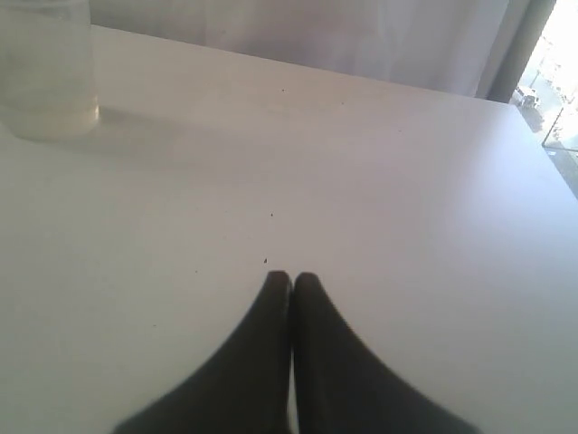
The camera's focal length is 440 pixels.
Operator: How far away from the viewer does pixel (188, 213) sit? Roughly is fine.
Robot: Around 39 centimeters
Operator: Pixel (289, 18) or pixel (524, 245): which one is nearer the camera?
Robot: Pixel (524, 245)
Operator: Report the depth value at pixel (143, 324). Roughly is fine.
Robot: Around 30 centimeters
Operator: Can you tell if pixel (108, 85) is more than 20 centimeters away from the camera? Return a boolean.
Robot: True
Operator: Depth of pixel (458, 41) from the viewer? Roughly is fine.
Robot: Around 68 centimeters
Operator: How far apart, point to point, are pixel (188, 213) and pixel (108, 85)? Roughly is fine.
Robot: Around 27 centimeters
